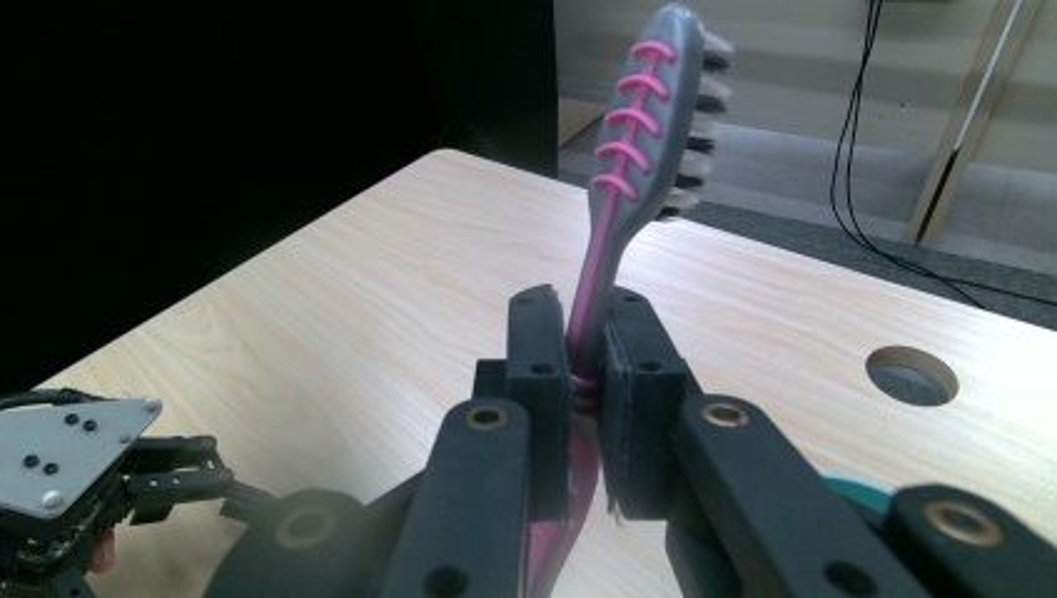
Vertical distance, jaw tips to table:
21.6 centimeters
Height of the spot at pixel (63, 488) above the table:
13.0 centimeters
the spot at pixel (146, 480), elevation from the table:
7.2 centimeters
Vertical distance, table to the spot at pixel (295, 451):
0.0 centimeters
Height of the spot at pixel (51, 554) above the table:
9.0 centimeters
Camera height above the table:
29.5 centimeters
